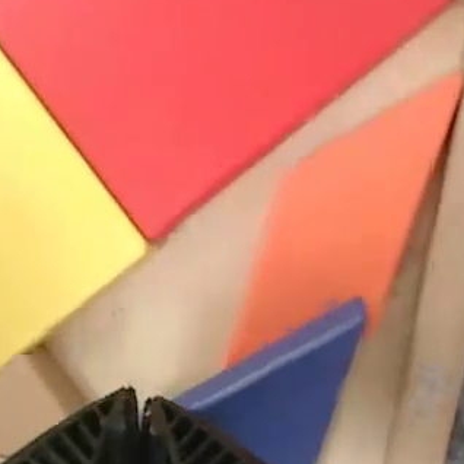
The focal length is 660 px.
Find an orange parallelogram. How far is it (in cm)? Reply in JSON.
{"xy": [352, 212], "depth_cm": 12.1}
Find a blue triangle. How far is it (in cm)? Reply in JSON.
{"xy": [285, 387], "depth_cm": 12.0}
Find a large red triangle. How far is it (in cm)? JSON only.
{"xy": [191, 82], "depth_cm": 12.4}
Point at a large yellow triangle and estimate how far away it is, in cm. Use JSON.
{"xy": [8, 237], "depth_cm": 13.9}
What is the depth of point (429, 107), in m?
0.115
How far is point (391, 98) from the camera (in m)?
0.118
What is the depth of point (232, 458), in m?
0.105
